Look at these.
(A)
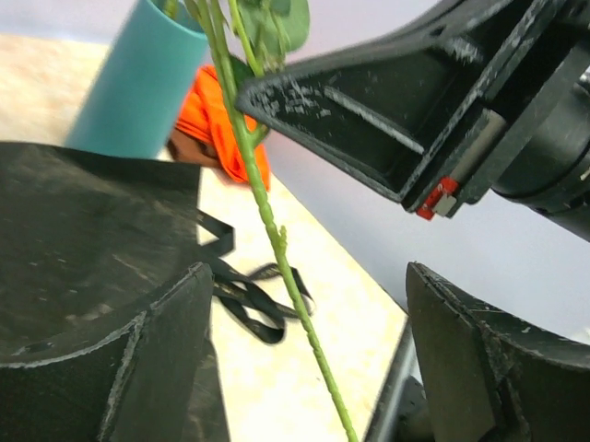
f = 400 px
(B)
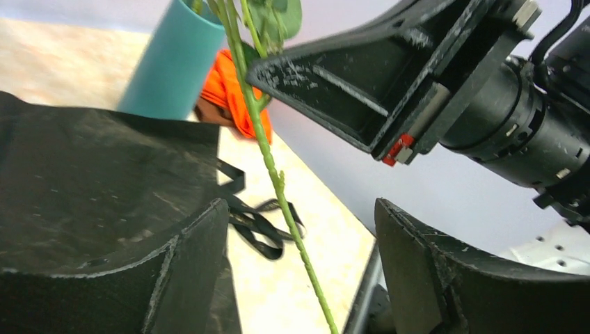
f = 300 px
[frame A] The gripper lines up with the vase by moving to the left.
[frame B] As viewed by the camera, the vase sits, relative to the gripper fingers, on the left.
